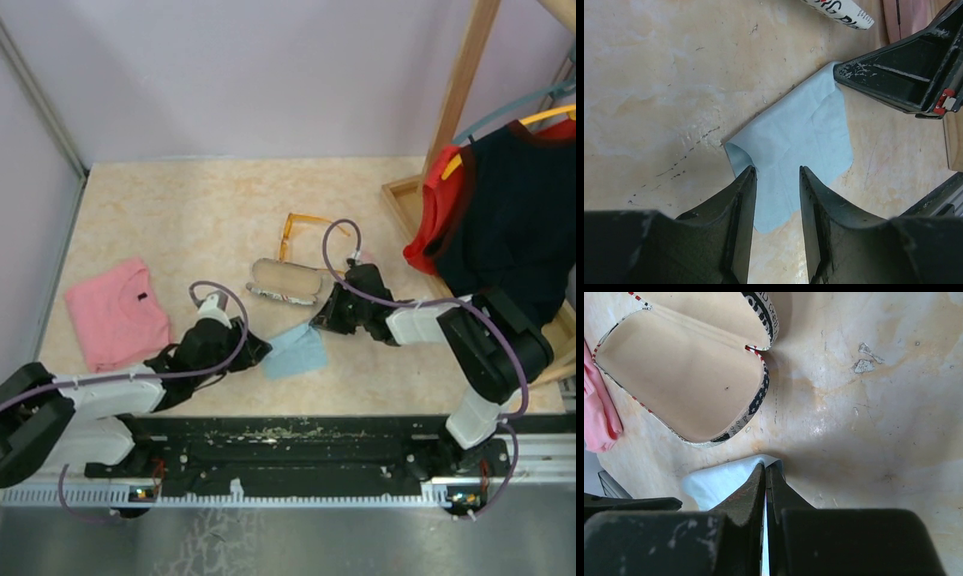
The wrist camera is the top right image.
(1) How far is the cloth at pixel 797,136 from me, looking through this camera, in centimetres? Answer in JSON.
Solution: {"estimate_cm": 20.1}
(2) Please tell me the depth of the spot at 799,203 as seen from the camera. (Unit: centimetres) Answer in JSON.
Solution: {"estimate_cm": 20.7}
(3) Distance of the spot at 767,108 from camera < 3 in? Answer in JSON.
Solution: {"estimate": false}
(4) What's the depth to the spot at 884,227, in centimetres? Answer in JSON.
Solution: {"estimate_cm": 3.7}
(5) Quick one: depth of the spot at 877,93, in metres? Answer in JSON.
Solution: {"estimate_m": 0.201}
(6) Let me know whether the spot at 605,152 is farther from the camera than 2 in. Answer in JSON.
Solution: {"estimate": true}
